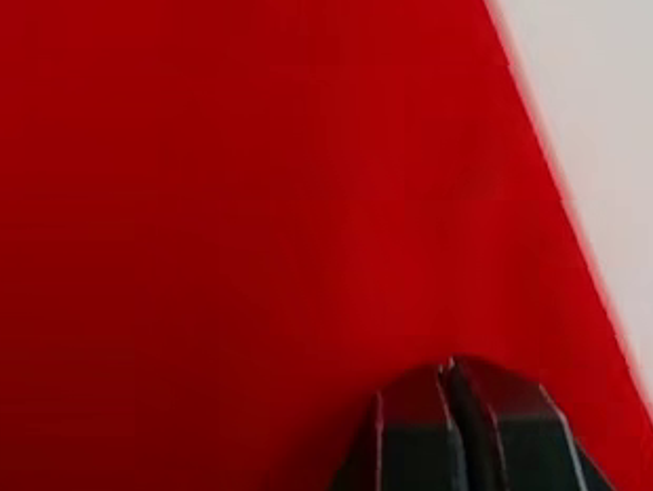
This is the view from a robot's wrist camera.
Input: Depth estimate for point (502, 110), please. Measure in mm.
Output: around 106 millimetres
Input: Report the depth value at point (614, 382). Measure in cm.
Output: around 9.8 centimetres
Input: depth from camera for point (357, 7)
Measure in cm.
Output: around 11.0 centimetres
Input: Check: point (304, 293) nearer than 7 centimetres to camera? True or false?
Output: false
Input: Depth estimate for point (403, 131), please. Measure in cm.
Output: around 10.4 centimetres
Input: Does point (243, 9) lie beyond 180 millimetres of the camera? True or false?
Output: false
